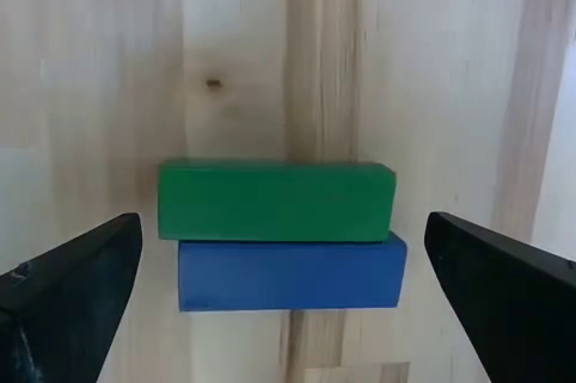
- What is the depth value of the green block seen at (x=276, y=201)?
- The green block seen at (x=276, y=201) sits about 4.7 in away.
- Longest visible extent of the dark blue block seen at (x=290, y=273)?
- around 2.9 in
